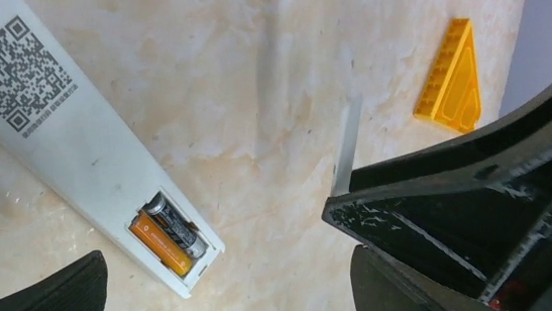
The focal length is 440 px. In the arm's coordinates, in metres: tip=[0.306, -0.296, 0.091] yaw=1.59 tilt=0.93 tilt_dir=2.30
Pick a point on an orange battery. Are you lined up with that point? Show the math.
Orange battery: pixel (146, 229)
Going straight down, the gripper lands at: (143, 218)
Offset right in the picture ≈ 0.002 m
Offset up in the picture ≈ -0.005 m
Picture right, in the arm's axes = (cos(yaw), sin(yaw)) = (cos(1.59), sin(1.59)) = (-0.019, 1.000)
Picture up, in the arm's axes = (-sin(yaw), cos(yaw)) = (-1.000, -0.019)
Move = offset right * picture right + offset up * picture up = 0.002 * (-0.019, 1.000) + (-0.005) * (-1.000, -0.019) = (0.005, 0.002) m
Target = tip + move = (0.306, -0.296) + (0.005, 0.002) = (0.311, -0.294) m
Length of the move = sqrt(0.005^2 + 0.002^2) = 0.005 m
Lined up (within 0.02 m)? 0.005 < 0.02, so yes
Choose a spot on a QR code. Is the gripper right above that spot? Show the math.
QR code: pixel (9, 71)
Going straight down, the gripper lands at: (143, 218)
Offset right in the picture ≈ -0.046 m
Offset up in the picture ≈ 0.062 m
Picture right, in the arm's axes = (cos(yaw), sin(yaw)) = (cos(1.59), sin(1.59)) = (-0.019, 1.000)
Picture up, in the arm's axes = (-sin(yaw), cos(yaw)) = (-1.000, -0.019)
Move = offset right * picture right + offset up * picture up = -0.046 * (-0.019, 1.000) + 0.062 * (-1.000, -0.019) = (-0.061, -0.047) m
Target = tip + move = (0.306, -0.296) + (-0.061, -0.047) = (0.245, -0.343) m
Length of the move = sqrt((-0.061)^2 + (-0.047)^2) = 0.077 m
Lined up (within 0.02 m)? 0.077 >= 0.02, so no
